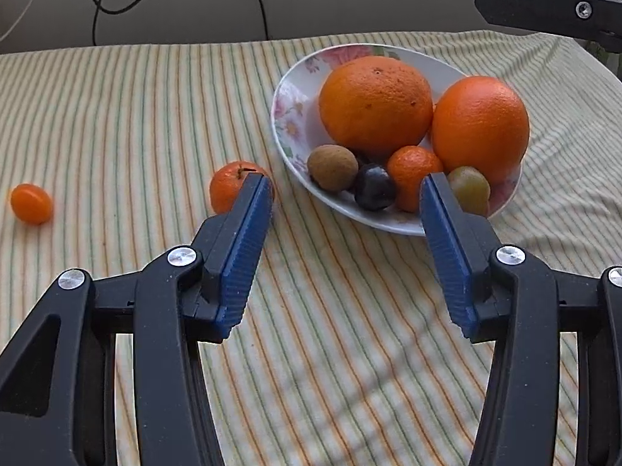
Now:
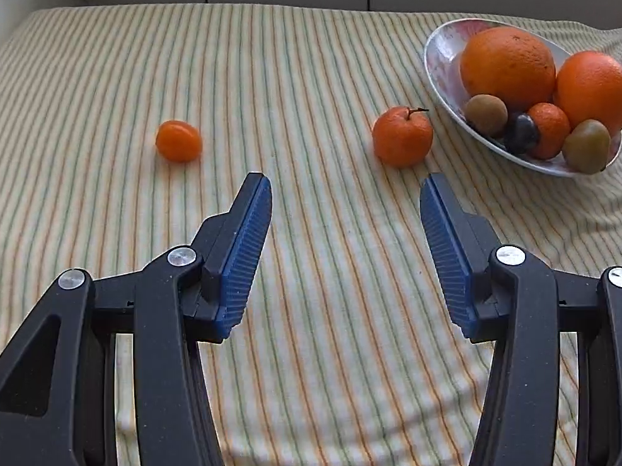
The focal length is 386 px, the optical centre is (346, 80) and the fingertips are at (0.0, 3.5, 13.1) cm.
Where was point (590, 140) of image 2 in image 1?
[460, 193]
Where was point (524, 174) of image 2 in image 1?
[376, 234]
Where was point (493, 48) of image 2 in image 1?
[347, 87]
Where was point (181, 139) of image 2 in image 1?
[30, 203]
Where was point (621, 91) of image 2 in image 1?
[508, 127]
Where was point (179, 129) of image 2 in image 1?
[28, 193]
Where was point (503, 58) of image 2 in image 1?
[359, 98]
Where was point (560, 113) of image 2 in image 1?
[428, 159]
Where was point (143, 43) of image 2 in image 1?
[17, 96]
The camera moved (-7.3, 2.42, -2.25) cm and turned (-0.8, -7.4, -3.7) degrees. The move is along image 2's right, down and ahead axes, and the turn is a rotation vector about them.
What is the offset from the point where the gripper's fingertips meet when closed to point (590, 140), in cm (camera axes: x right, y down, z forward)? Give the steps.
In image 1: (460, 193)
Lens distortion: too large to triangulate
Depth ~ 20.5 cm
Right of the camera ~ 15.3 cm
Down from the camera ~ 3.8 cm
From the fingertips = (right, down, depth) - fingertips = (15.3, 3.8, 20.5) - (0.0, 3.5, 13.1) = (15.3, 0.3, 7.4) cm
Is that point where the fingertips would close? no
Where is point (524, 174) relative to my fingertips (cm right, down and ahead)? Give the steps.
In image 1: (376, 234)
Lens distortion: too large to triangulate
Depth ~ 24.8 cm
Right of the camera ~ 12.7 cm
Down from the camera ~ 6.7 cm
From the fingertips = (right, down, depth) - fingertips = (12.7, 6.7, 24.8) - (0.0, 3.5, 13.1) = (12.7, 3.2, 11.7) cm
Is that point where the fingertips would close? no
